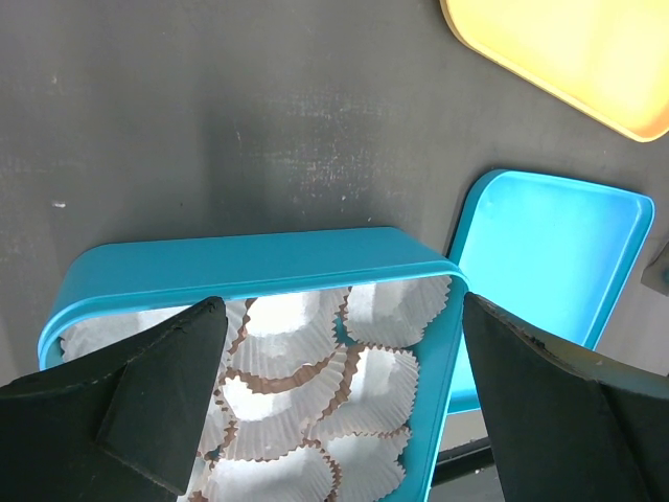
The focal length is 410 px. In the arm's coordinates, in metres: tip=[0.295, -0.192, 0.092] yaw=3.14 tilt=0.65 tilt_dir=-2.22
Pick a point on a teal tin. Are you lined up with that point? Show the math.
Teal tin: at (251, 256)
Where the gripper would land if it went straight down: (320, 281)
Error right in the image: about -0.023 m
Error up in the image: about 0.005 m
Image right, in the arm's axes = (cos(yaw), sin(yaw)) = (cos(3.14), sin(3.14)) = (-1.000, 0.002)
Image up, in the arm's axes = (-sin(yaw), cos(yaw)) = (-0.002, -1.000)
Move = error right * image right + error up * image up = -0.023 * (-1.000, 0.002) + 0.005 * (-0.002, -1.000) = (0.023, -0.005) m
Target = tip + move = (0.295, -0.192) + (0.023, -0.005) = (0.318, -0.197) m
Distance to move = sqrt(0.023^2 + (-0.005)^2) = 0.024 m
Lined up (within 0.02 m)? 0.024 >= 0.02, so no
